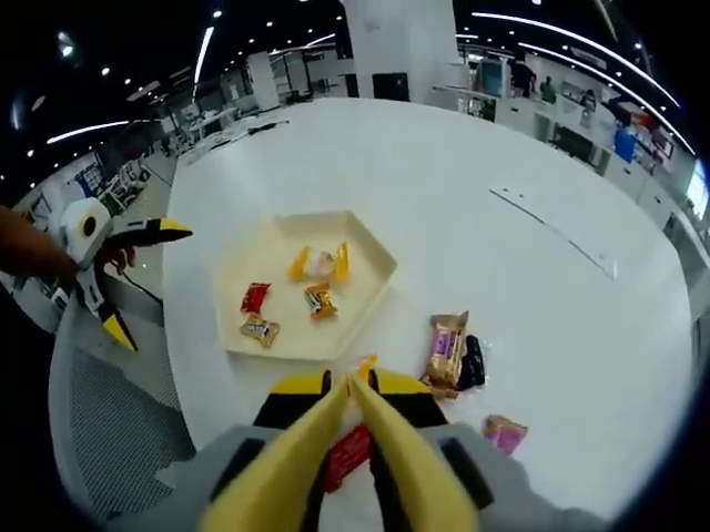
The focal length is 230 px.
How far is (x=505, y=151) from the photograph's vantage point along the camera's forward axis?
0.493m

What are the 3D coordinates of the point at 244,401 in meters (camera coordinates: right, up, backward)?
(-0.107, -0.134, -0.187)

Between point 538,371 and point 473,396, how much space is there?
8.0 cm

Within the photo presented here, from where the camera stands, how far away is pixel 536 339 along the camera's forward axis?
0.604 ft

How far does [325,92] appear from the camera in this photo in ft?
14.838

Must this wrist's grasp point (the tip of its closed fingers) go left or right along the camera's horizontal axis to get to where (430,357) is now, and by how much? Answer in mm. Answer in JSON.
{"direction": "right", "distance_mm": 57}

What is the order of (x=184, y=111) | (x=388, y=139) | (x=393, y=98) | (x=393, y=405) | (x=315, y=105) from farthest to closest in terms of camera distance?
(x=184, y=111) > (x=393, y=98) > (x=315, y=105) > (x=388, y=139) > (x=393, y=405)

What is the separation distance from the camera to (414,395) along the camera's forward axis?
80 millimetres

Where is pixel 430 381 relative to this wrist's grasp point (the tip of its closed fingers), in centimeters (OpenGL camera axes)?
(5.5, -4.1, -4.4)

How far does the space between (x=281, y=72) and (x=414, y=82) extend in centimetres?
440.0

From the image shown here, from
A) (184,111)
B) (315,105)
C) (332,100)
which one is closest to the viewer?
(315,105)

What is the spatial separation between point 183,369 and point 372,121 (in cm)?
89.9

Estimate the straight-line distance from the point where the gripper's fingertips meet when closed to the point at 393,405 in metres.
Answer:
0.053

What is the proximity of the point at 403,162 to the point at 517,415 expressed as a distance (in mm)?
489

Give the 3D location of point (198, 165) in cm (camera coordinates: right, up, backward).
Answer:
(-66.8, 44.4, -78.2)

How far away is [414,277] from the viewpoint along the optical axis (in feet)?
0.859

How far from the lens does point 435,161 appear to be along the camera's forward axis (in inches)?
17.97

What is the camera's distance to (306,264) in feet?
0.879

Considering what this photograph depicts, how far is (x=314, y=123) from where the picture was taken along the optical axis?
2.734 feet

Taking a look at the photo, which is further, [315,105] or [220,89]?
[220,89]

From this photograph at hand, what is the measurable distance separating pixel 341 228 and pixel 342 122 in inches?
27.38

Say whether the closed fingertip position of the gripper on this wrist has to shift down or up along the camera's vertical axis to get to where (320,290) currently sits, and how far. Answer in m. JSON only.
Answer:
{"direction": "up", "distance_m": 0.031}

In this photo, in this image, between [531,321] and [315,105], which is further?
[315,105]

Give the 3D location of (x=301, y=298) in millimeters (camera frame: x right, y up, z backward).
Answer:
(-57, -35, -257)

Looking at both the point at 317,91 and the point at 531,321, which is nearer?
the point at 531,321

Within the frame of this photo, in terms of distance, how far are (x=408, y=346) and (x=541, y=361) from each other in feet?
0.493

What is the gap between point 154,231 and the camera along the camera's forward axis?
0.220m
